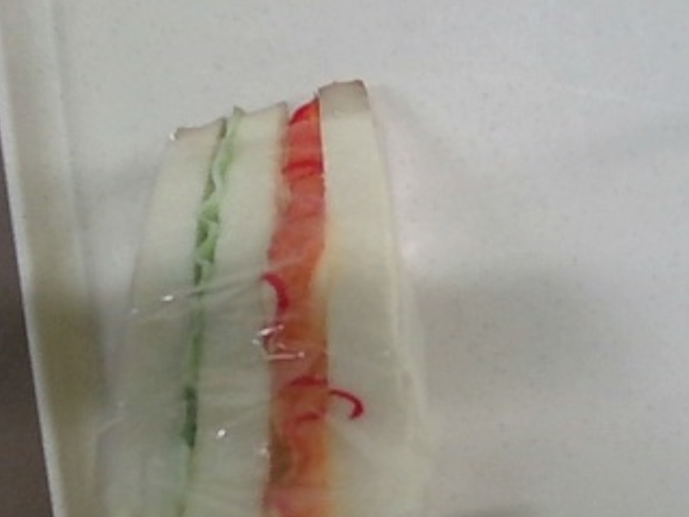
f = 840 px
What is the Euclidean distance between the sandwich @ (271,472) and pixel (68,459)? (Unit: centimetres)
Around 9.8 cm, point to point.
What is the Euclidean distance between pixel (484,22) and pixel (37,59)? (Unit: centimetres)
Around 10.5 cm, point to point.
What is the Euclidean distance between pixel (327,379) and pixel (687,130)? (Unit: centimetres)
Around 11.2 cm, point to point.
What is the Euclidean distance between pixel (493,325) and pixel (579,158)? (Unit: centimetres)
Around 4.5 cm, point to point.
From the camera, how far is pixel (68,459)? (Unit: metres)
Roughly 0.210 m.
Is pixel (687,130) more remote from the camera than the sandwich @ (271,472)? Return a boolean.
true
